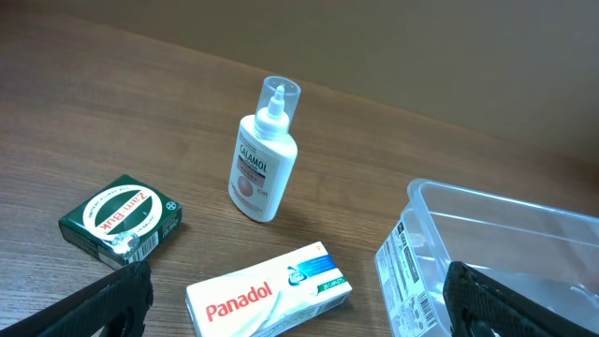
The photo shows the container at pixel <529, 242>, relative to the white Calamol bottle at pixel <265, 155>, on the right.
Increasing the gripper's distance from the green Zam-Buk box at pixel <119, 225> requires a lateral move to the right.
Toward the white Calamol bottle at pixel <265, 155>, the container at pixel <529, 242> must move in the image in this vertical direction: up.
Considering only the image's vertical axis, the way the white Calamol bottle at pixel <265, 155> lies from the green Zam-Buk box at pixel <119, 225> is up.
